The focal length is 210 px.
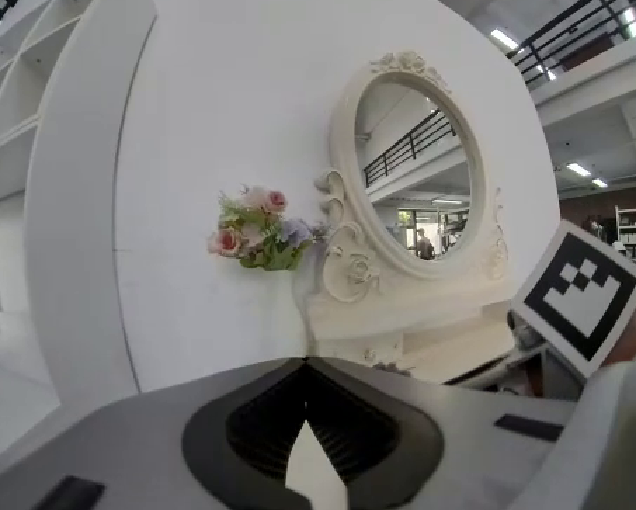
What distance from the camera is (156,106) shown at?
15.94 inches

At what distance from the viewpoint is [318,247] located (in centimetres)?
49.3

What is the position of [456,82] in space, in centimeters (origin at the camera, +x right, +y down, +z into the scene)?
(52.0, -62.2, 56.6)

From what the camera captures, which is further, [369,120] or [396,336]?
[369,120]

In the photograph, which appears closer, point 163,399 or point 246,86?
point 163,399

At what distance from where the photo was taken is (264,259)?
14.36 inches

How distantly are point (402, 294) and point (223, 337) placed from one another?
1.522ft

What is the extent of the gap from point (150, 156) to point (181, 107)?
157mm

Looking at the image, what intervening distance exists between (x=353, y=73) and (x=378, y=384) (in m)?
0.731

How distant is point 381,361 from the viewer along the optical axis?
38.4 cm

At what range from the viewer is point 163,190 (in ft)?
1.405

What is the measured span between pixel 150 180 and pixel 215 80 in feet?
1.067

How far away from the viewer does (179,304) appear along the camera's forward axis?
447 millimetres

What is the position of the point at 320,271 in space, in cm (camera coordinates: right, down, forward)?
(0.7, 3.9, 48.5)

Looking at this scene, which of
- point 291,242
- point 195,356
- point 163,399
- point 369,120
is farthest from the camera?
point 369,120

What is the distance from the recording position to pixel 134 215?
41.3cm

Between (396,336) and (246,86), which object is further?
(246,86)

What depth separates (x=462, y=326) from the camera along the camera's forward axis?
52.3 centimetres

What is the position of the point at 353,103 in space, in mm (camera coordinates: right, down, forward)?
(97, -393, 475)

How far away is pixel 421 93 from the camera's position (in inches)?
23.06

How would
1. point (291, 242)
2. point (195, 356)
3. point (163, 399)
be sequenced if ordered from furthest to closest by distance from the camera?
point (195, 356) > point (291, 242) > point (163, 399)

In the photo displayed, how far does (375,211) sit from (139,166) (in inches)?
24.01

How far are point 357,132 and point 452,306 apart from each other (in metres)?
0.498
